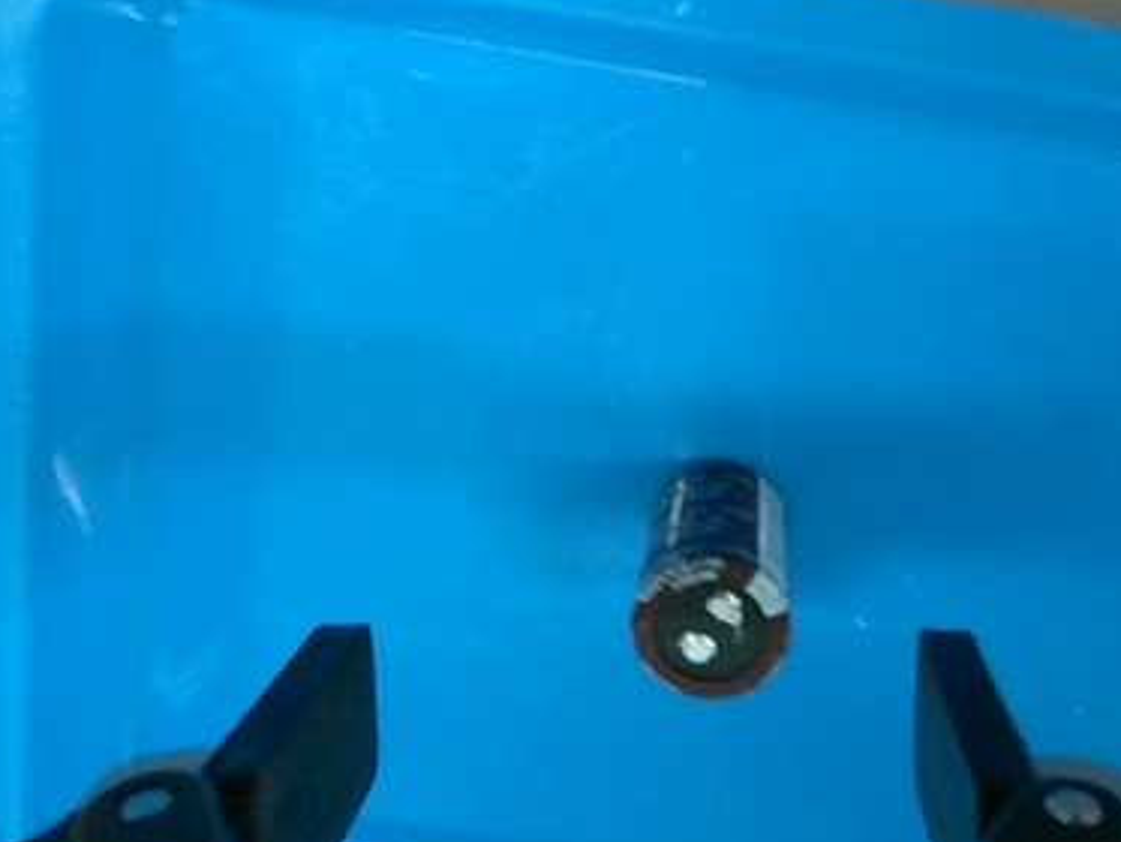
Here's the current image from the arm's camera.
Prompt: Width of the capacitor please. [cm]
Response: Edge to edge, the capacitor spans 2.6 cm.

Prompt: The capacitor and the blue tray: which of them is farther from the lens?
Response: Checking the capacitor against the blue tray, the farther from the camera turns out to be the blue tray.

